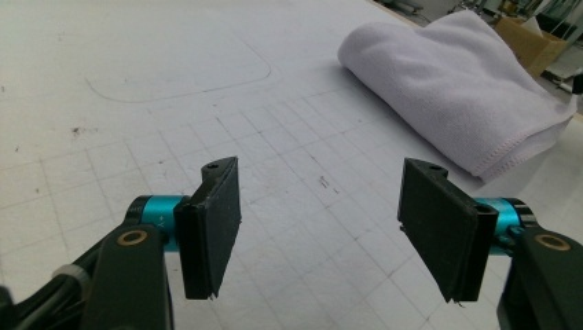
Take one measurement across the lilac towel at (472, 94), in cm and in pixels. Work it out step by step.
Actual size ~ 16.1 cm
Edge pixels: (387, 23), (541, 152)
Size in the image = sqrt((541 - 387)**2 + (152 - 23)**2) = 201 px
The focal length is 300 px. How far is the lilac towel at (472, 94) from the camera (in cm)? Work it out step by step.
Depth = focal length * actual size / size in the image = 300 * 16.1 / 201 = 24.0 cm
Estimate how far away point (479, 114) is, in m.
0.217
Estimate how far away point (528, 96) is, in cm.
26.8
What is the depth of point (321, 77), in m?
0.281
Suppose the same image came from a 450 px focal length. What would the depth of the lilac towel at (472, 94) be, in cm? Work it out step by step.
Depth = focal length * actual size / size in the image = 450 * 16.1 / 201 = 36.0 cm
